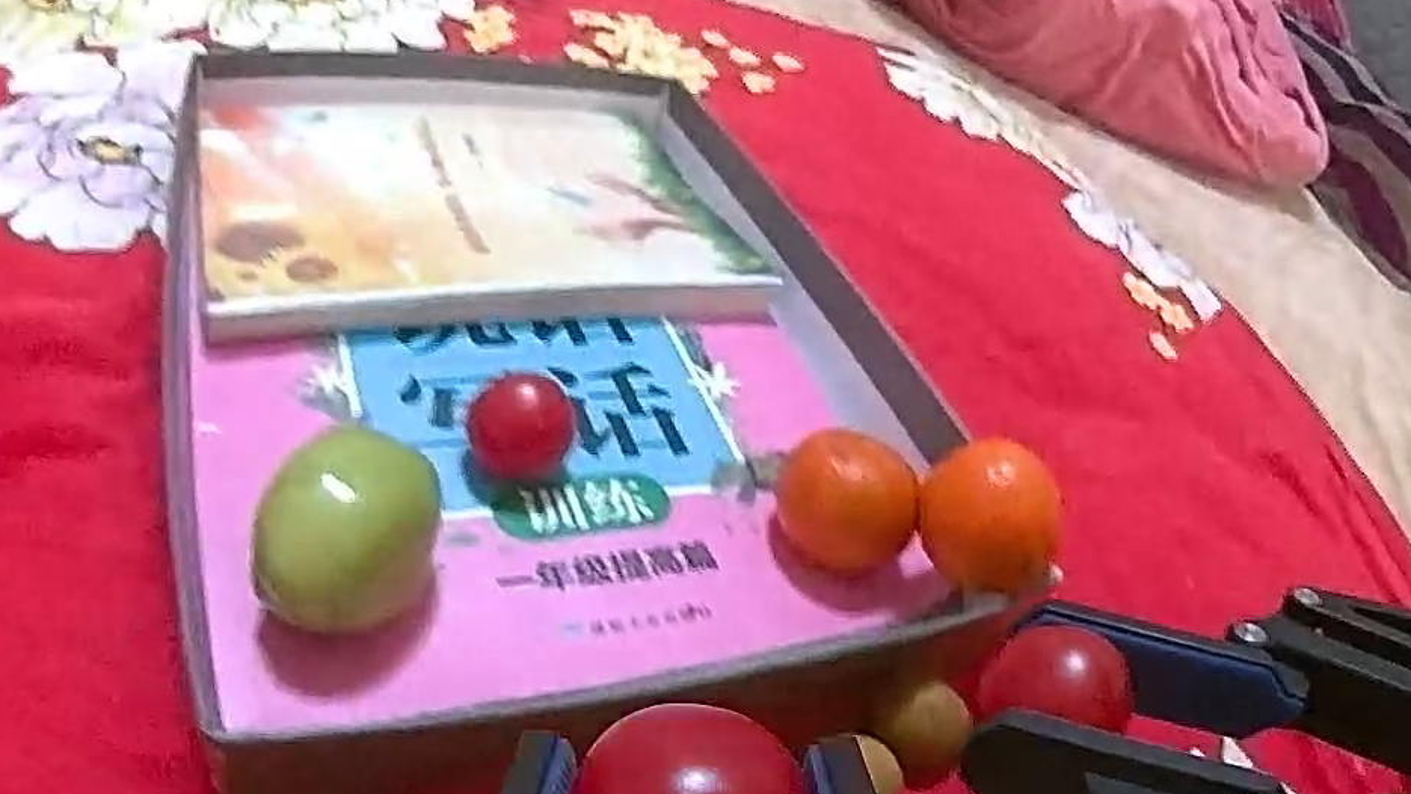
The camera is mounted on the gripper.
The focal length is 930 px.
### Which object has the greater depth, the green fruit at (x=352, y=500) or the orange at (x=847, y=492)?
orange

